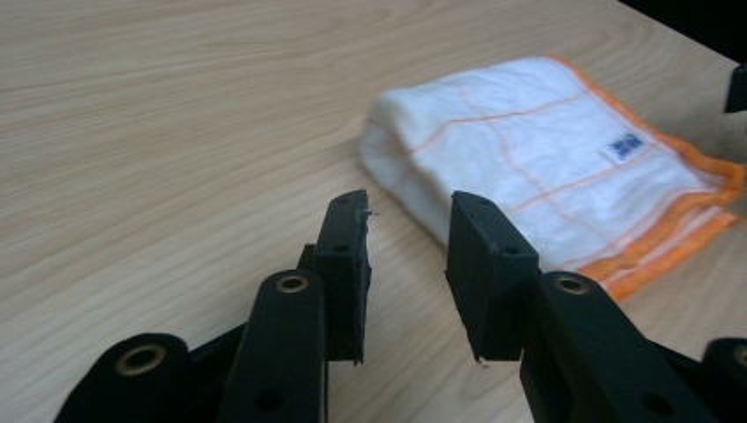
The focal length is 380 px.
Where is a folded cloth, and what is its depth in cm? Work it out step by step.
Location: (547, 166)
Endpoints: (370, 111), (728, 224)
Size in the image = √((728 − 370)² + (224 − 111)²) = 375 px
Actual size ≈ 16.1 cm
Distance = focal length × actual size / size in the image = 380 × 16.1 / 375 = 16.3 cm
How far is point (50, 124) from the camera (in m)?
0.167
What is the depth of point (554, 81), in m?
0.207
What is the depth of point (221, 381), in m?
0.060
